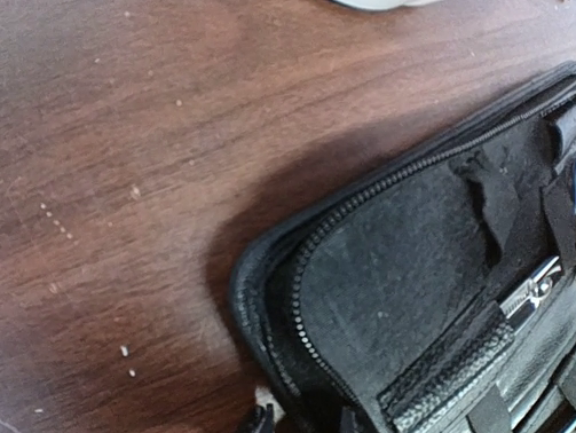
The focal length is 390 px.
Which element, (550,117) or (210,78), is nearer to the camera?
(210,78)

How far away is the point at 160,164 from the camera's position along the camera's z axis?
89 millimetres

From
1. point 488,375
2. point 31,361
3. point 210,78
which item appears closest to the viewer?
point 31,361

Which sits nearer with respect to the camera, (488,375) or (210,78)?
(210,78)

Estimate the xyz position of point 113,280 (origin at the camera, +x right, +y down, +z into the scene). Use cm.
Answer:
(-4.1, 1.5, 8.4)

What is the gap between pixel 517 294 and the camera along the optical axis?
0.121m

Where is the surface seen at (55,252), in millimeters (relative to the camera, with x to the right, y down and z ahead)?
(-54, 8, 79)

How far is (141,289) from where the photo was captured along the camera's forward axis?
0.282 ft

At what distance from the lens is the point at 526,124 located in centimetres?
12.8

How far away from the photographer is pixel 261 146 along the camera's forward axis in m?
0.099

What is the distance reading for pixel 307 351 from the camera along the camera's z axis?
89 mm

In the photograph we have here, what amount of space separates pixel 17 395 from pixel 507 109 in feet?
0.603

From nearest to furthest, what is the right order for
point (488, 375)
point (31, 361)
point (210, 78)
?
1. point (31, 361)
2. point (210, 78)
3. point (488, 375)

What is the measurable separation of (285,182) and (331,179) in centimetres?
1.4

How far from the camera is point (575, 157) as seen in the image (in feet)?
0.470

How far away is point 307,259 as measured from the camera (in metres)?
0.090

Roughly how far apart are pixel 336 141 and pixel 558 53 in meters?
0.167

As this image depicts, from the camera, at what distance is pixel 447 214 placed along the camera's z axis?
108mm

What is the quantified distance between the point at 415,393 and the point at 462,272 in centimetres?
4.1

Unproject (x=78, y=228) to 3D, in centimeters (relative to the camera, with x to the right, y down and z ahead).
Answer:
(-4.9, 0.3, 8.1)

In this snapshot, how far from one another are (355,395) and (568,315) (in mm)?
119

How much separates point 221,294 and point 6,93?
0.247 ft
